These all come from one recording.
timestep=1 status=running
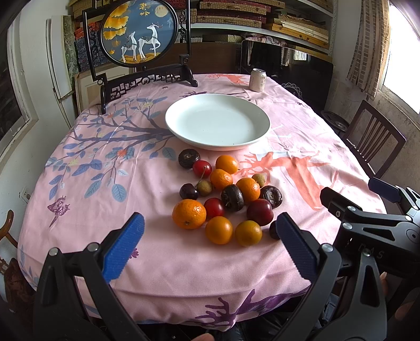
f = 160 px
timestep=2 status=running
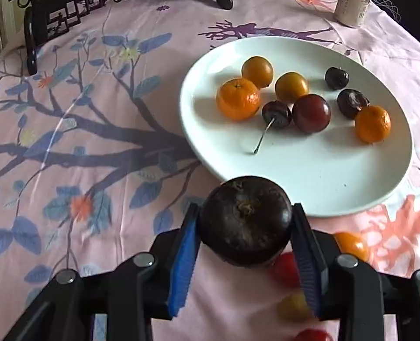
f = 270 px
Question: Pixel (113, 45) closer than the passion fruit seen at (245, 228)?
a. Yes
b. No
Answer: b

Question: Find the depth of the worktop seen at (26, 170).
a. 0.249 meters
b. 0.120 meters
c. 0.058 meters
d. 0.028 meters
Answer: a

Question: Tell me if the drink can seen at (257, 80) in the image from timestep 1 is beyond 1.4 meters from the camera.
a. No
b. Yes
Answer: a

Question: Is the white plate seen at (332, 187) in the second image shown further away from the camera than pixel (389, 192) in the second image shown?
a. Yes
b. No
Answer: a

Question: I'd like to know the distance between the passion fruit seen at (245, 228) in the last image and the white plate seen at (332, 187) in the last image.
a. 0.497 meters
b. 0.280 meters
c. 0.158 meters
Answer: c

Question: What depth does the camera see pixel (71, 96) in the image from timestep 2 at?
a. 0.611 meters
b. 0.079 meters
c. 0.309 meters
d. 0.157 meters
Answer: c

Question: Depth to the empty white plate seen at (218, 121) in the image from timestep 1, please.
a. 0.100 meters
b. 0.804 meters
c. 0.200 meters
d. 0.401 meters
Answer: d

